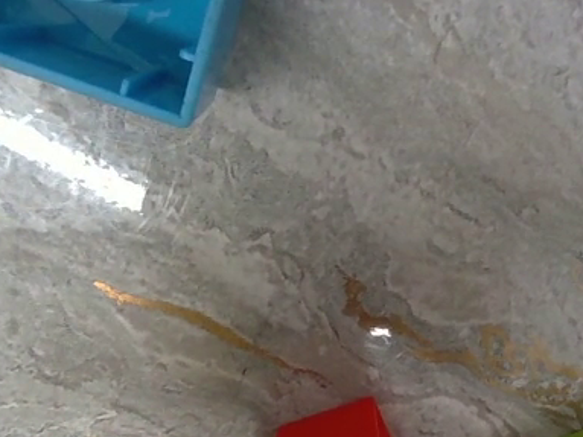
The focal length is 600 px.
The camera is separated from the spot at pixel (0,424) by 11 cm.
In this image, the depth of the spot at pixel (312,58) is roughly 9 cm.
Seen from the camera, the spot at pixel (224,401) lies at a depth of 11 cm.
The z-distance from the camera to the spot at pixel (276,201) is 10 cm.
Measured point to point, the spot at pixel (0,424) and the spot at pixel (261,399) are 5 cm apart.
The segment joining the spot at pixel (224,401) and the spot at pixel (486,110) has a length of 7 cm.
